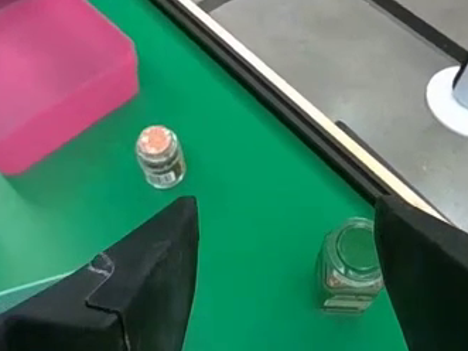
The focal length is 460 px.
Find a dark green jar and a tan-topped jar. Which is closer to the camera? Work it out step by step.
Dark green jar: pixel (348, 265), depth ≈ 30.8 cm
Tan-topped jar: pixel (159, 154), depth ≈ 41.4 cm
Depths: 30.8 < 41.4
Answer: dark green jar
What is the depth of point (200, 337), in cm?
38.4
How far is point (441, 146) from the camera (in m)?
1.50
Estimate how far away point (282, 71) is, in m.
1.68
